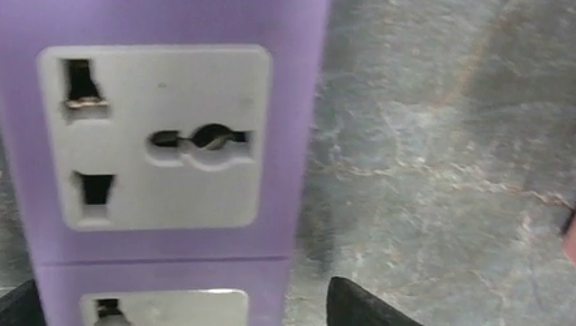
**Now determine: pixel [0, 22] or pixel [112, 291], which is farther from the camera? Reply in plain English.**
From the camera's viewpoint, the farther of pixel [0, 22] and pixel [112, 291] is pixel [112, 291].

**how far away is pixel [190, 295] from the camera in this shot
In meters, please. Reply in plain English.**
In camera coordinates, pixel [190, 295] has a depth of 0.107 metres.

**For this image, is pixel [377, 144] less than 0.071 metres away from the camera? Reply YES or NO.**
NO

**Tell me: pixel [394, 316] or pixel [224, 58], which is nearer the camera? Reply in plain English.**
Of pixel [224, 58] and pixel [394, 316], the one nearer the lens is pixel [224, 58].

